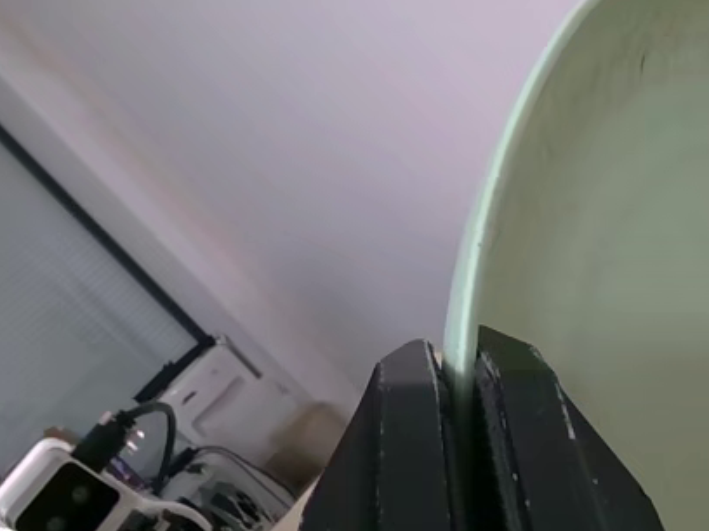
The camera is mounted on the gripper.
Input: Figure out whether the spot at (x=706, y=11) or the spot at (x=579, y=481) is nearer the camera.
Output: The spot at (x=579, y=481).
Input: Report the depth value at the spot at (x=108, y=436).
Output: 31.4 cm.
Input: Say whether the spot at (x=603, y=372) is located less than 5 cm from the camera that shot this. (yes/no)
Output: No.
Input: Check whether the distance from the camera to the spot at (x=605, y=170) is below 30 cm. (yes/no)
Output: Yes.
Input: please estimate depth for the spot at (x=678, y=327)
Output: 13.0 cm.
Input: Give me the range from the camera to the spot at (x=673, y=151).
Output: 13.4 cm.
